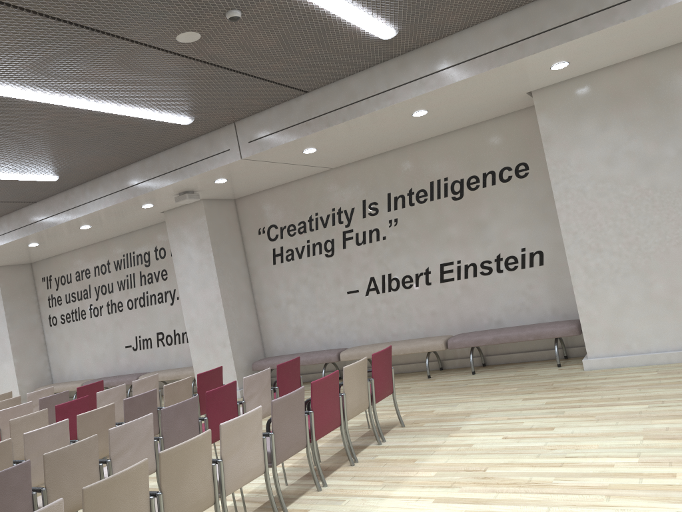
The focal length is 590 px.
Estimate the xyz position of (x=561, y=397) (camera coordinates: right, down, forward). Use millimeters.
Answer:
(2342, 1496, 6266)

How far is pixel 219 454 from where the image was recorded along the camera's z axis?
22.1 ft

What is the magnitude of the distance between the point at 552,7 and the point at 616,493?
14.4 ft

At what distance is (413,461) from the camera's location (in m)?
5.19

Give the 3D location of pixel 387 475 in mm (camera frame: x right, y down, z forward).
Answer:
(391, 1844, 4992)

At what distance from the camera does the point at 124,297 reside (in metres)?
12.9

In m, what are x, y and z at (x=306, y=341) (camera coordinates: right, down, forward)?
(-0.62, 1.51, 10.46)

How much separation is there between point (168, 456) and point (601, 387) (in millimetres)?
4745

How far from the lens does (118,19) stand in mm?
4555

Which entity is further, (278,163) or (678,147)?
(278,163)

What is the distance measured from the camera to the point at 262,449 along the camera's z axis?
4447 mm

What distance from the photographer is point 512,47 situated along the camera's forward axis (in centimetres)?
596

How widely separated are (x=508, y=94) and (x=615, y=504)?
5.03m

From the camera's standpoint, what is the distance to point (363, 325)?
9840 mm

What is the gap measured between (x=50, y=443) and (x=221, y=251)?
532 cm

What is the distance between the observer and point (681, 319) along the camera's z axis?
672cm

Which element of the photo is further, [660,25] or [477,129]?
[477,129]

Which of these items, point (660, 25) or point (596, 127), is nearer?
point (660, 25)

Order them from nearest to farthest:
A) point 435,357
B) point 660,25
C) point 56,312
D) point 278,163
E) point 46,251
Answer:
1. point 660,25
2. point 278,163
3. point 435,357
4. point 46,251
5. point 56,312

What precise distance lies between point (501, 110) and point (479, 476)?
204 inches

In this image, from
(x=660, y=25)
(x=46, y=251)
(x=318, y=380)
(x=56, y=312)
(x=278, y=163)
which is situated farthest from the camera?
(x=56, y=312)

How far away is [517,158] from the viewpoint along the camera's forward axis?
834cm

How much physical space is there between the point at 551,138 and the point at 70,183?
722 centimetres
